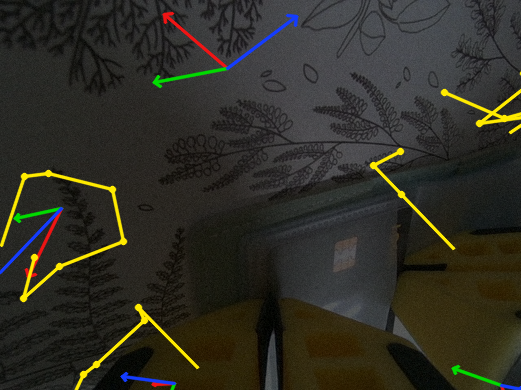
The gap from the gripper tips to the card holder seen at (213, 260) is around 26 millimeters.
